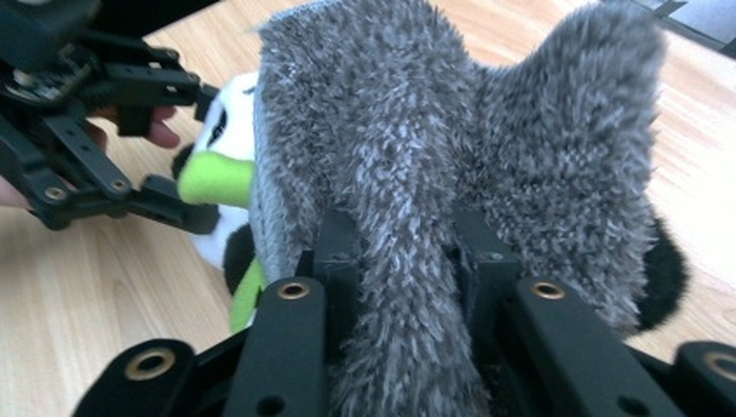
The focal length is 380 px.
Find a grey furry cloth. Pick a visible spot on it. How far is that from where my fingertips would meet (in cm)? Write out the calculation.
Where the fingertips would meet: at (397, 230), depth ~ 11.2 cm
Grey furry cloth: at (405, 131), depth ~ 9.1 cm
Ahead = object depth - fingertip depth = 9.1 - 11.2 = -2.1 cm
Right of the fingertips ~ 0.0 cm
Down from the fingertips ~ -2.5 cm
Distance = sqrt(ahead**2 + right**2 + down**2) = sqrt((-2.1)**2 + 0.0**2 + (-2.5)**2) = 3.3 cm
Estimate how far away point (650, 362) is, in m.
0.062
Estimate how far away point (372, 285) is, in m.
0.078
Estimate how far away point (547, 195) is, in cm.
8.9
